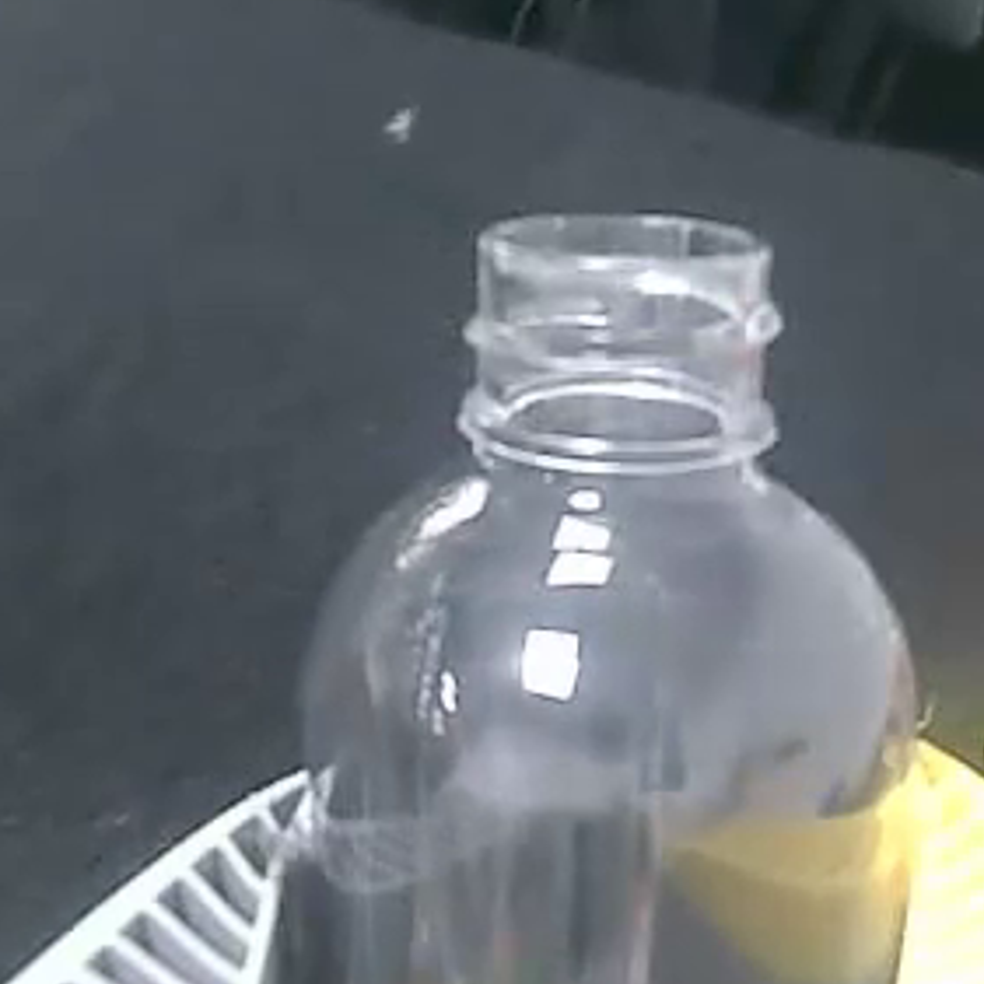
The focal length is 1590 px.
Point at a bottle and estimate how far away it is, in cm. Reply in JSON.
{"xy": [611, 677], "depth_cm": 10.1}
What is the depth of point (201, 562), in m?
0.281
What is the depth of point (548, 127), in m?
0.412
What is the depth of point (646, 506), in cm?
10.6
